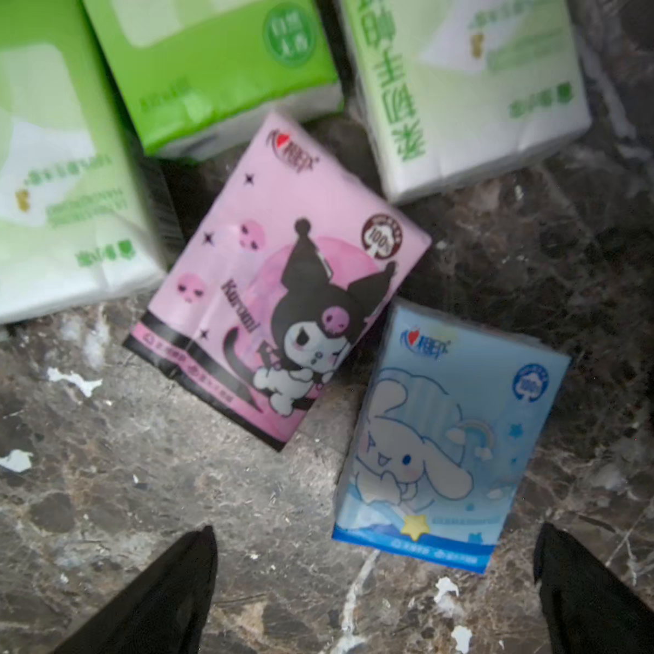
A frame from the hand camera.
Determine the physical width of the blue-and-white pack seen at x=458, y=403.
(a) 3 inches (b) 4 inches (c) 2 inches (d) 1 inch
(c)
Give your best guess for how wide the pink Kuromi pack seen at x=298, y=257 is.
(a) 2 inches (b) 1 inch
(a)
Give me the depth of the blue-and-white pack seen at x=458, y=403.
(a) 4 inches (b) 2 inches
(a)
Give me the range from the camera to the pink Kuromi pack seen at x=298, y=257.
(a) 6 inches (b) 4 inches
(b)
